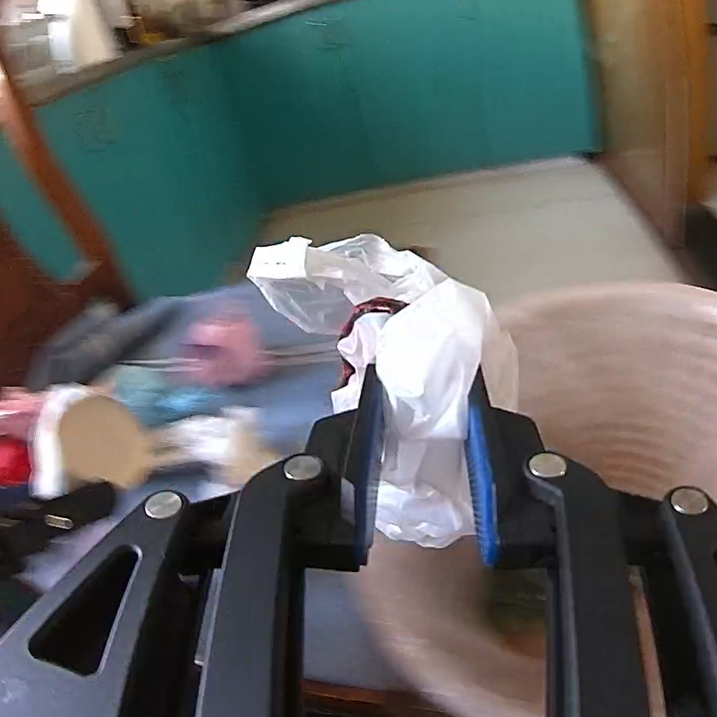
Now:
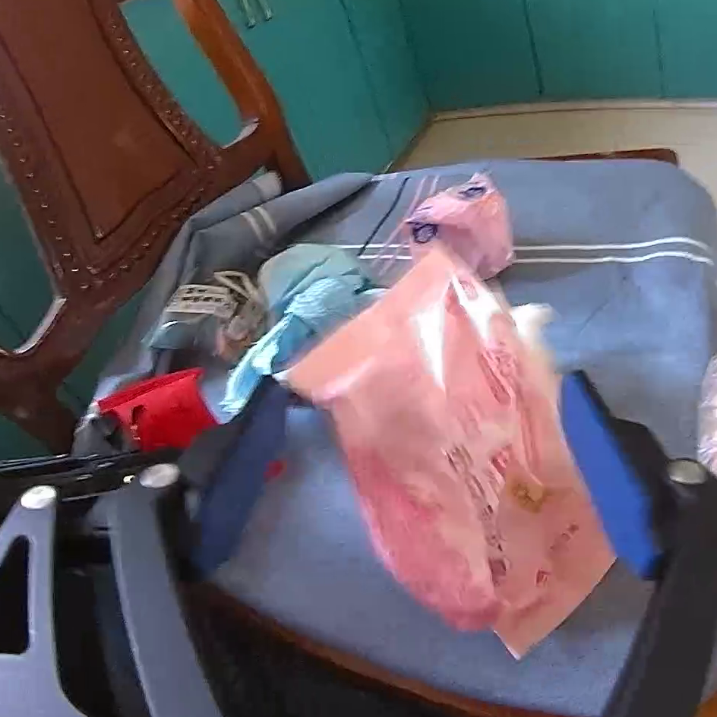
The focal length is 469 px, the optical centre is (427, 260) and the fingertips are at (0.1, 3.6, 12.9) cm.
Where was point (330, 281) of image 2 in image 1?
[138, 393]
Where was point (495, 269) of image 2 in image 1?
[261, 374]
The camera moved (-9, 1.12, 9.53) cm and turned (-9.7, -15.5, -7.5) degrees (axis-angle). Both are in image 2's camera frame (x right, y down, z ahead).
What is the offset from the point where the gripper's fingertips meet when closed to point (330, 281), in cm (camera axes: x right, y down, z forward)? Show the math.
Match in image 1: (138, 393)
Lens distortion: too large to triangulate
Depth by eye ≈ 28.2 cm
Right of the camera = (x − centre x) × depth ÷ focal length = (330 − 427) × 28.2 ÷ 469 = -5.8 cm
Down from the camera = (y − centre y) × depth ÷ focal length = (281 − 260) × 28.2 ÷ 469 = 1.3 cm
From the fingertips = (right, down, depth) − fingertips = (-5.8, 1.3, 28.2) − (0.1, 3.6, 12.9) = (-5.9, -2.3, 15.3) cm
Between the fingers? no
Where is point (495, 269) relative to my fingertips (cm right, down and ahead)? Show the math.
Match in image 1: (261, 374)
Lens distortion: too large to triangulate
Depth by eye ≈ 28.8 cm
Right of the camera = (x − centre x) × depth ÷ focal length = (495 − 427) × 28.8 ÷ 469 = 4.2 cm
Down from the camera = (y − centre y) × depth ÷ focal length = (269 − 260) × 28.8 ÷ 469 = 0.6 cm
From the fingertips = (right, down, depth) − fingertips = (4.2, 0.6, 28.8) − (0.1, 3.6, 12.9) = (4.1, -3.0, 15.9) cm
Between the fingers? no
